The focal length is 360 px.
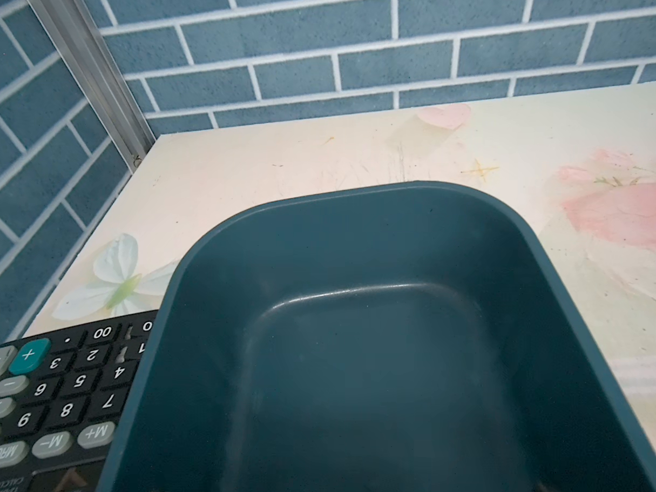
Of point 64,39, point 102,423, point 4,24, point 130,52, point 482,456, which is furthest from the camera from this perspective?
point 130,52

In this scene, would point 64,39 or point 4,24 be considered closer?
point 4,24

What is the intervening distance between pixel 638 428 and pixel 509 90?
1.258 feet

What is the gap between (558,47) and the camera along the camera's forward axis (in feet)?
1.209

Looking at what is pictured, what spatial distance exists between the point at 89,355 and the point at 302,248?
5.16 inches

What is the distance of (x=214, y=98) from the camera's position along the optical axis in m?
0.447

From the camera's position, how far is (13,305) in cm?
32.2

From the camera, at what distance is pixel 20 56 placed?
0.362m

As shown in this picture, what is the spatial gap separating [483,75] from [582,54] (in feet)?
0.312

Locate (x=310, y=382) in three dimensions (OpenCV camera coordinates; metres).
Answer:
(-0.009, 0.068, 0.188)

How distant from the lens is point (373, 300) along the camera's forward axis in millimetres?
218

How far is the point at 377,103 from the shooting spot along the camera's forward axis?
1.402 ft

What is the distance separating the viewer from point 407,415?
167 millimetres

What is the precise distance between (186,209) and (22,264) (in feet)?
0.496

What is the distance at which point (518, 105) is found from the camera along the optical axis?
0.362 m

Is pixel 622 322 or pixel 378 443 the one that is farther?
pixel 622 322

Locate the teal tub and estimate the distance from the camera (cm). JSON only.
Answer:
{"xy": [350, 207], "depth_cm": 20.0}

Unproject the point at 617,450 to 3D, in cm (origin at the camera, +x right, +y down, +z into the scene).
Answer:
(8.5, 5.6, 9.6)
